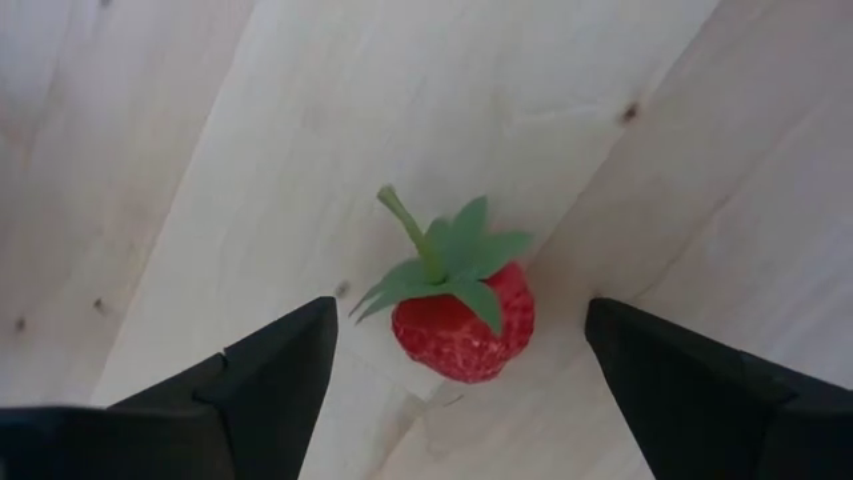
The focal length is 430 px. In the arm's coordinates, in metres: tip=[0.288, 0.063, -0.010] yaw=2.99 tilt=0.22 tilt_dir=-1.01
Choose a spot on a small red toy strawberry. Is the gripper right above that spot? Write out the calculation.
Small red toy strawberry: at (463, 316)
Spot straight below the gripper: (469, 319)
Gap right in the picture ≈ -0.001 m
Gap up in the picture ≈ 0.008 m
Picture right, in the arm's axes = (cos(yaw), sin(yaw)) = (cos(2.99), sin(2.99)) = (-0.989, 0.151)
Picture up, in the arm's axes = (-sin(yaw), cos(yaw)) = (-0.151, -0.989)
Move = gap right × picture right + gap up × picture up = -0.001 × (-0.989, 0.151) + 0.008 × (-0.151, -0.989) = (0.000, -0.008) m
Target = tip + move = (0.288, 0.063) + (0.000, -0.008) = (0.288, 0.055) m
Distance to move = √(0.000² + (-0.008)²) = 0.008 m
Lined up (within 0.02 m)? 0.008 < 0.02, so yes
